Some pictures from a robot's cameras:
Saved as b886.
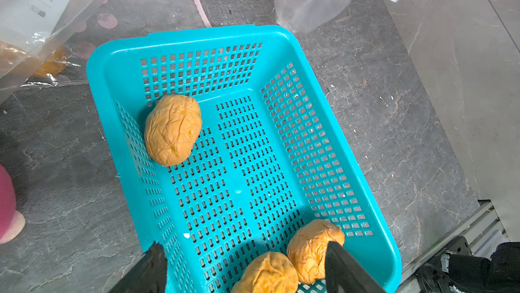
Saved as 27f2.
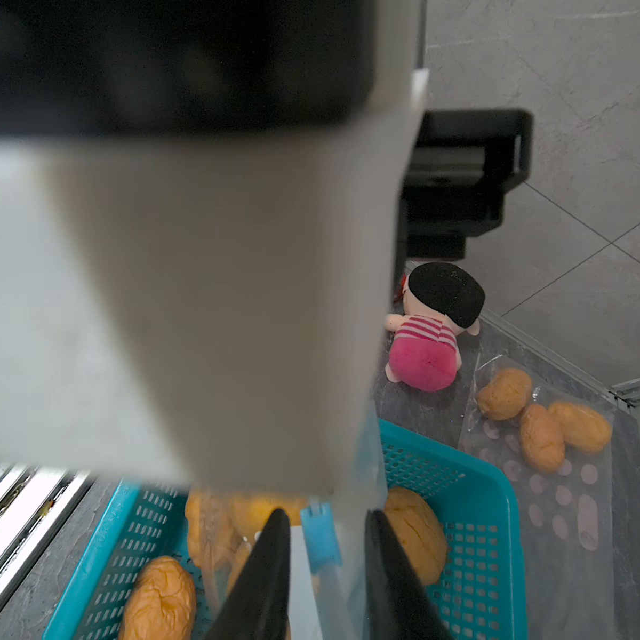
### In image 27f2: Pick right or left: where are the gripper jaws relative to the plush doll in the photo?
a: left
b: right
a

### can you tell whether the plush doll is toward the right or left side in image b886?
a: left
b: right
a

